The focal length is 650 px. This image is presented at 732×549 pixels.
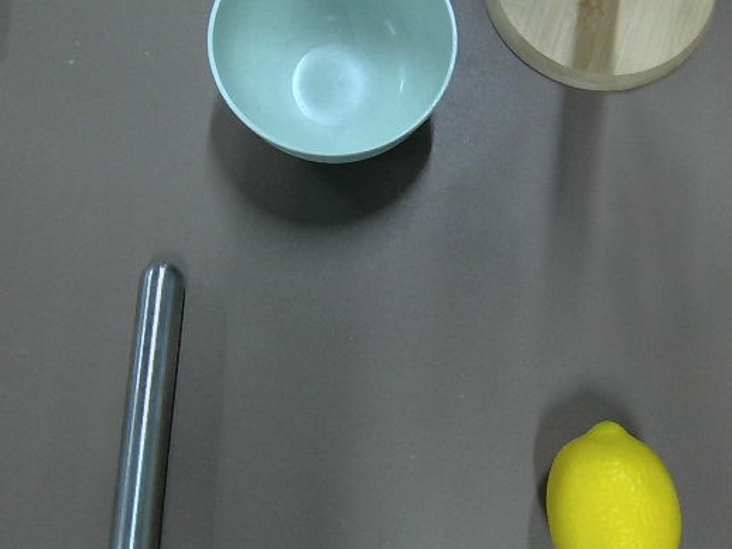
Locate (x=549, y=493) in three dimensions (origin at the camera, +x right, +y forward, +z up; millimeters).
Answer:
(95, 337, -114)

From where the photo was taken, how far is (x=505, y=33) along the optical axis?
41.2 cm

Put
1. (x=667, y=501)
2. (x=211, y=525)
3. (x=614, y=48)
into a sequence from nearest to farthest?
(x=667, y=501) → (x=211, y=525) → (x=614, y=48)

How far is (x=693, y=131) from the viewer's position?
1.333ft

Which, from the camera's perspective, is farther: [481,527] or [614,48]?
[614,48]

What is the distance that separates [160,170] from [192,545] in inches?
8.61

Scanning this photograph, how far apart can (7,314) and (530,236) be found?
1.022 feet

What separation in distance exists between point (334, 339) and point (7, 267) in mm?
197

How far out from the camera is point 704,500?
0.366m

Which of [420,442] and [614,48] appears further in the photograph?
[614,48]

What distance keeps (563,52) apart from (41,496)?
15.80 inches

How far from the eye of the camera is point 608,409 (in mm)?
375

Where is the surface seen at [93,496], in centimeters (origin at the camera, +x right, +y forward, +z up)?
(-15.2, 36.3, -12.4)

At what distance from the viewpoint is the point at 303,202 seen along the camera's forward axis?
1.298 ft

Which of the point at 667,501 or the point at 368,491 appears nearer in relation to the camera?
the point at 667,501

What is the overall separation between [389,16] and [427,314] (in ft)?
0.583

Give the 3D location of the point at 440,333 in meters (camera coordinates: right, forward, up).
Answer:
(0.044, 0.382, -0.035)

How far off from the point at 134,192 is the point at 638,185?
306mm

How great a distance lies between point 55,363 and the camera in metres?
0.377

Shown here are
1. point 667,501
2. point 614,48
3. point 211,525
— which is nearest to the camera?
point 667,501

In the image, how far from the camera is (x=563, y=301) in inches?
15.21

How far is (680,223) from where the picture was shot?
1.297ft

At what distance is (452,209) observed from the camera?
1.299 ft
